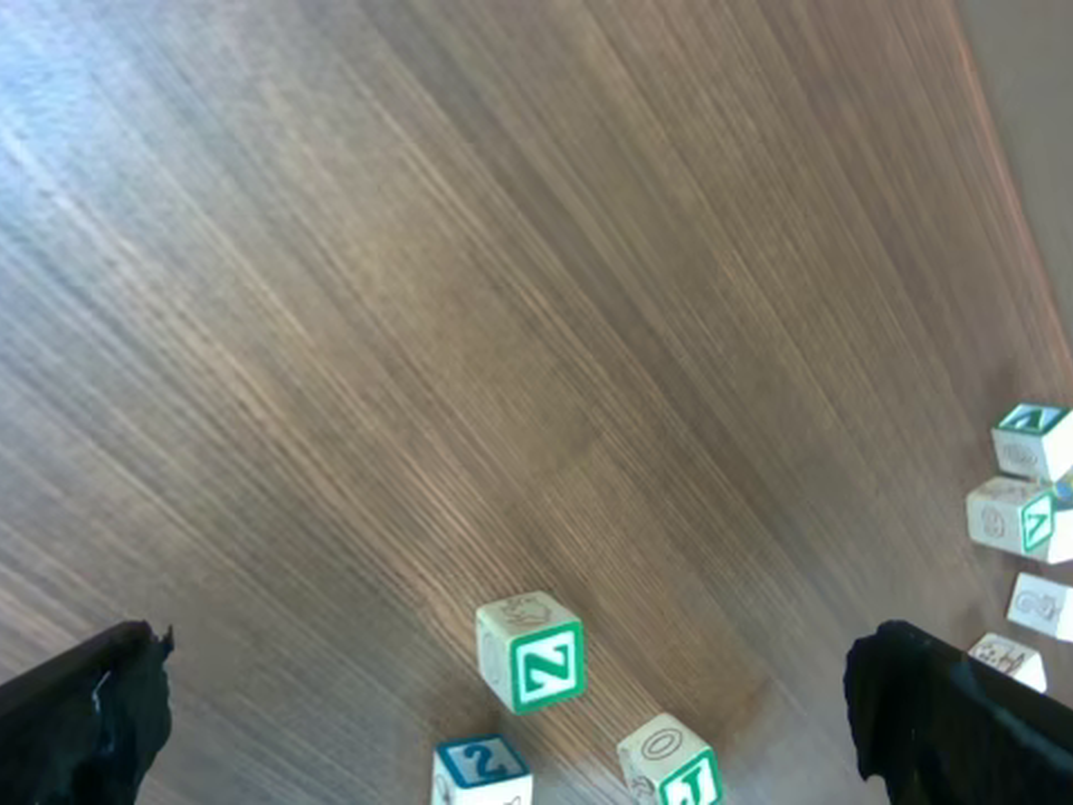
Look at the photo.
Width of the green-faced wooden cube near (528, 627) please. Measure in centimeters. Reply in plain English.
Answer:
The green-faced wooden cube near (528, 627) is roughly 4.0cm across.
